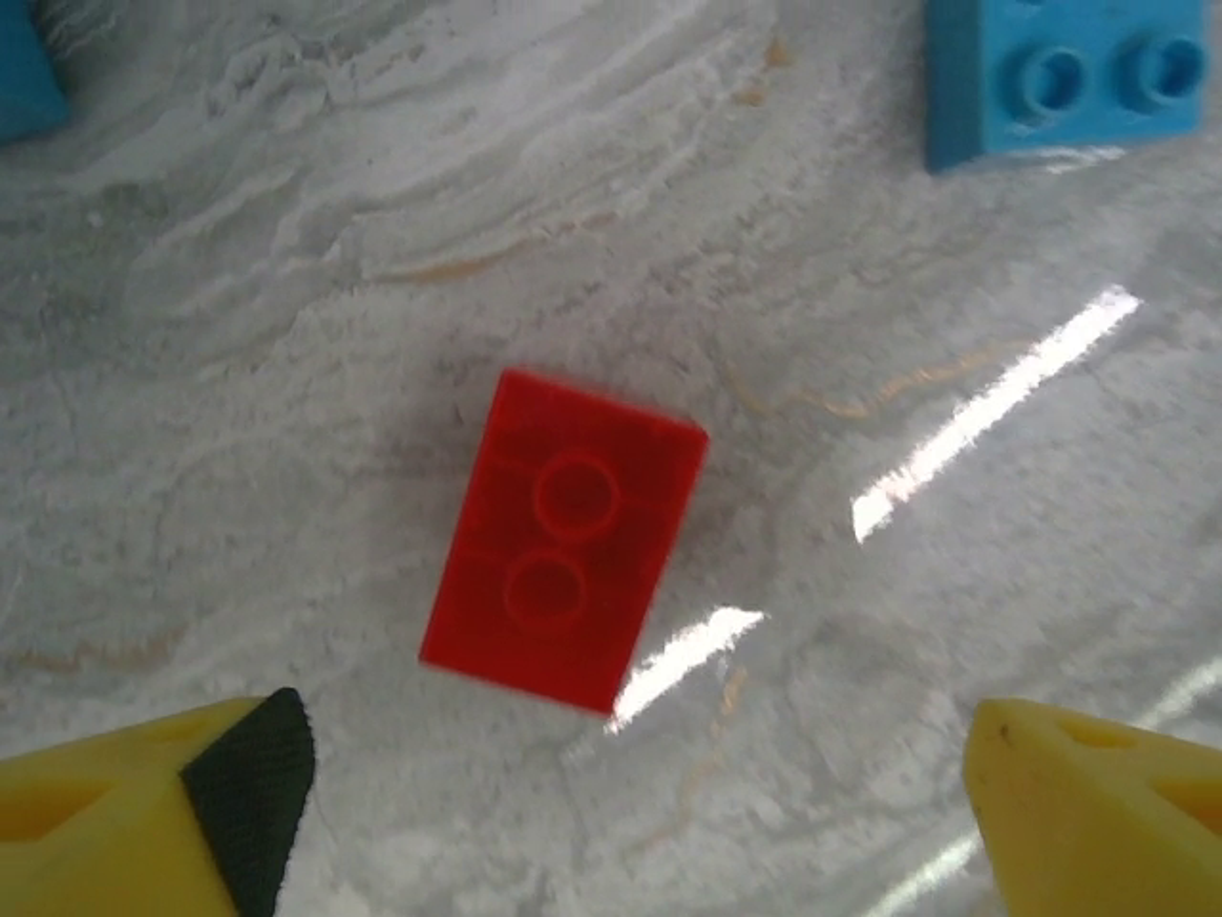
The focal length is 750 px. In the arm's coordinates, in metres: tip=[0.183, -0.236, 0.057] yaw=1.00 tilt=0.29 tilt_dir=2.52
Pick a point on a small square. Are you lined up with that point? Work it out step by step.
Small square: at (583, 478)
Where the gripper would land: (628, 661)
Gap right in the picture: about -0.007 m
Gap up in the picture: about 0.029 m
Picture right, in the arm's axes = (cos(yaw), sin(yaw)) = (cos(1.00), sin(1.00)) = (0.540, 0.841)
Picture up, in the arm's axes = (-sin(yaw), cos(yaw)) = (-0.841, 0.540)
Move = gap right * picture right + gap up * picture up = -0.007 * (0.540, 0.841) + 0.029 * (-0.841, 0.540) = (-0.028, 0.010) m
Target = tip + move = (0.183, -0.236) + (-0.028, 0.010) = (0.155, -0.226) m
Distance to move = sqrt((-0.028)^2 + 0.010^2) = 0.030 m
Lined up (within 0.02 m)? 0.030 >= 0.02, so no
